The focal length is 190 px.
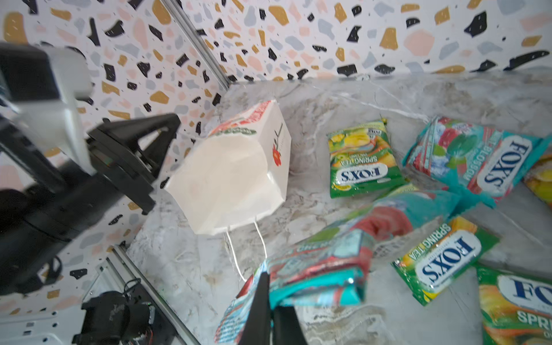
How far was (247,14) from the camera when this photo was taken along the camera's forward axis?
1.889 feet

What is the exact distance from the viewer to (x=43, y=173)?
0.157 meters

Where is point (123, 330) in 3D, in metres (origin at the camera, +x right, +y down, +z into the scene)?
(-0.309, 0.309, 0.400)

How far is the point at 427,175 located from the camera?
0.364 m

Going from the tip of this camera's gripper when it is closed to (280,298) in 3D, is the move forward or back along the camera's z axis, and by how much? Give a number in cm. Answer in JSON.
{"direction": "back", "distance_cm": 2.1}

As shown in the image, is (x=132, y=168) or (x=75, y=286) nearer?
(x=132, y=168)

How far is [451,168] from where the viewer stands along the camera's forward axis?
1.060ft

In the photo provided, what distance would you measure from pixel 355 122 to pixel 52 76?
510 millimetres

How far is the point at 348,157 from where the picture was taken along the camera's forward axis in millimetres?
416

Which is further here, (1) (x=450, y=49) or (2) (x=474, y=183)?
(1) (x=450, y=49)

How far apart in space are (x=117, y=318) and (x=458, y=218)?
2.106 feet

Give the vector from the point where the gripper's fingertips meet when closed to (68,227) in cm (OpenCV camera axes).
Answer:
(-18.1, -0.4, 7.7)

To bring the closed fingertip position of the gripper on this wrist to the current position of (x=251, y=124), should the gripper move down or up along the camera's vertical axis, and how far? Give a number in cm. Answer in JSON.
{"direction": "up", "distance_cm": 12.4}

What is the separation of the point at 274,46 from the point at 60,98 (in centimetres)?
60.8

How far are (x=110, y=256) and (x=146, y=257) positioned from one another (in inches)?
7.20

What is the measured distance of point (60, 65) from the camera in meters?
0.136

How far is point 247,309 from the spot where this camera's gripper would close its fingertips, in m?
0.020

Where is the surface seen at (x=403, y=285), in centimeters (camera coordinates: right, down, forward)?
(21.0, 17.0, 30.7)

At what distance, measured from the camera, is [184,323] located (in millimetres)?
432

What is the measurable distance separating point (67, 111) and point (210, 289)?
1.374 feet

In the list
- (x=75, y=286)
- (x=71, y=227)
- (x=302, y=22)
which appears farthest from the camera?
(x=75, y=286)

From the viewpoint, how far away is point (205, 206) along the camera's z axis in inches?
16.30

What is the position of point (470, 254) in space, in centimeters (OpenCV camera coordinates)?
(28.3, 11.0, 27.4)

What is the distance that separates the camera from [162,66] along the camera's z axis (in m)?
0.678

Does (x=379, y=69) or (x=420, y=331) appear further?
(x=379, y=69)

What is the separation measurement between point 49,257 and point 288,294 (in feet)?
0.743

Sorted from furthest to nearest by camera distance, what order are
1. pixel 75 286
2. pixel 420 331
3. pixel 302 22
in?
pixel 75 286 → pixel 302 22 → pixel 420 331
